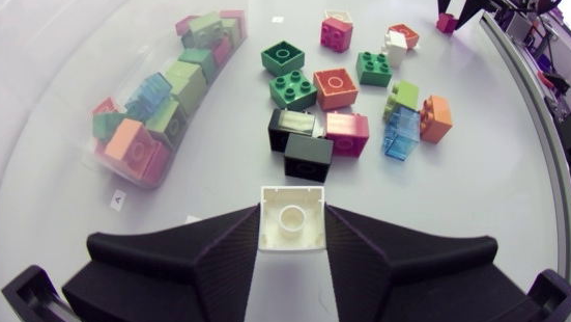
How much jaw opening does the black brick @ 309,156 require?
3.0 cm
Which of the white brick @ 292,217 and the black brick @ 309,156 is at the front, depth-wise?
the white brick
